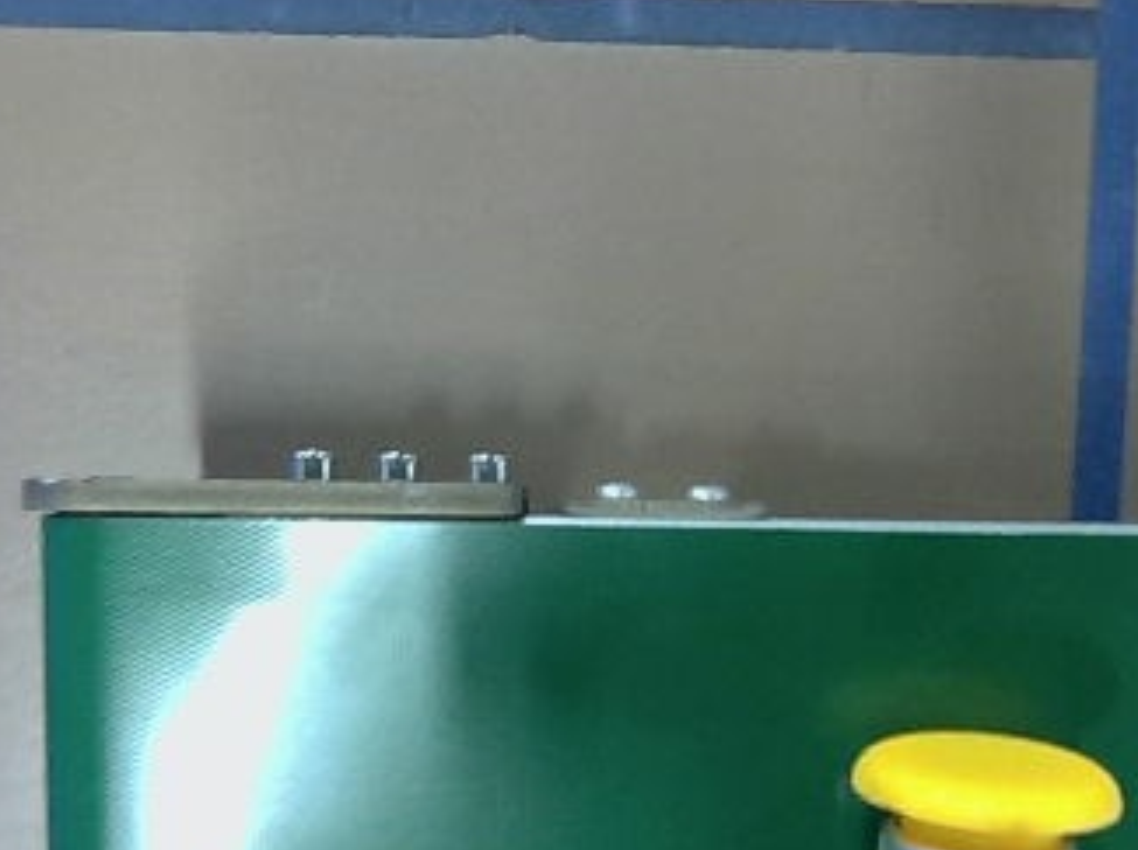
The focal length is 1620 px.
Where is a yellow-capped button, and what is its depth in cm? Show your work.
Pixel: (968, 792)
Edge pixels: (863, 795), (1122, 795)
Size in the image = 1122 - 863 = 259 px
Real size: about 4.1 cm
Depth = focal length * real size / size in the image = 1620 * 4.1 / 259 = 25.6 cm
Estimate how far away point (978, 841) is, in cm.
25.6
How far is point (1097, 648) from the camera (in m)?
0.261
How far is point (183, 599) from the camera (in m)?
0.261
